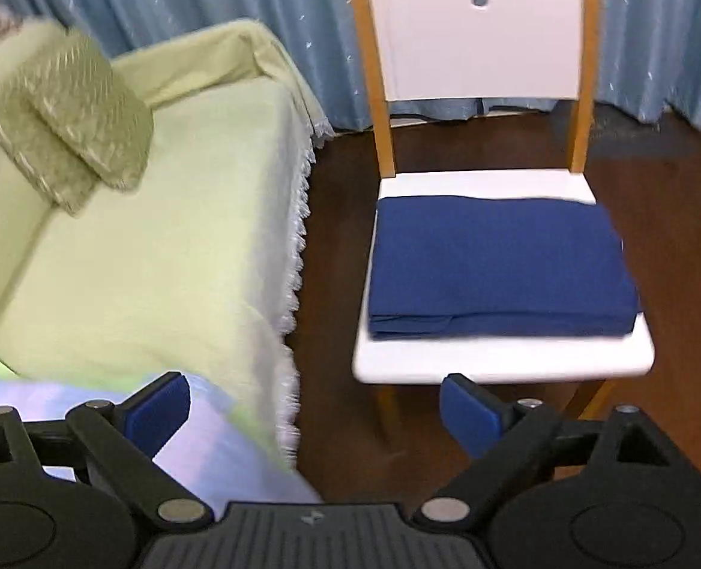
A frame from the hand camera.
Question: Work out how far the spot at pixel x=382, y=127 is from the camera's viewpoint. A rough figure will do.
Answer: 69 cm

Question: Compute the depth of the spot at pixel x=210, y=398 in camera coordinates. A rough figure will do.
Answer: 54 cm

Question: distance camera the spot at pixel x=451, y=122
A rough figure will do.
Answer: 150 cm

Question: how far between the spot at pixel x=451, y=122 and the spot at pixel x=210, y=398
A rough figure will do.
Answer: 132 cm

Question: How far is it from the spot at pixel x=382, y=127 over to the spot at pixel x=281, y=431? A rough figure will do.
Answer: 52 cm

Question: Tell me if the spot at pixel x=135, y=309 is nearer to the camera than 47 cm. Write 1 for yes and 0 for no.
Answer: 0

